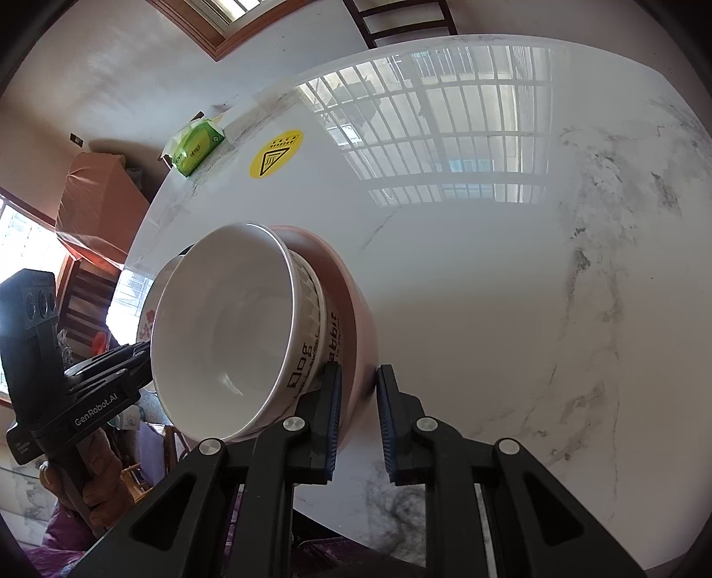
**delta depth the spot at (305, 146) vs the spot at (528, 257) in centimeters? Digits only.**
16.0

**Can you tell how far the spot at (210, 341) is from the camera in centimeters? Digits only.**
16.3

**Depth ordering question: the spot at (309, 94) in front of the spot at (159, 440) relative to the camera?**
Yes.

